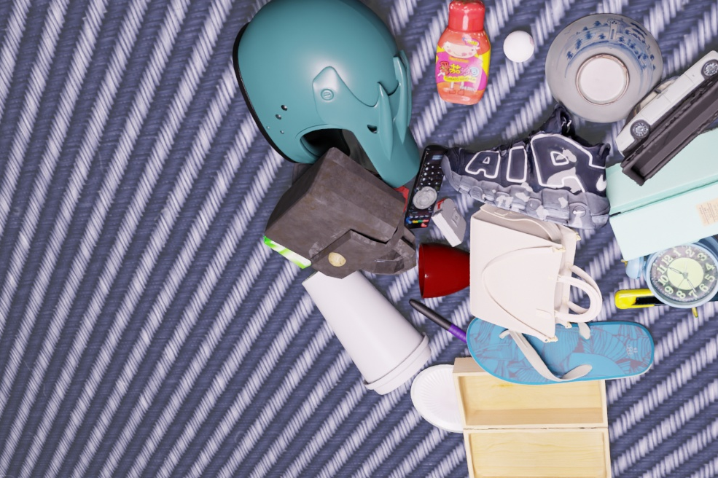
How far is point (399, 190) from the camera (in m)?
0.997
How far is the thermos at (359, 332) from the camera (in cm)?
110.1
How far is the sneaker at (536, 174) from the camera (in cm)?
90.9
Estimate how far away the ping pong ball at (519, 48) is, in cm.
87.8
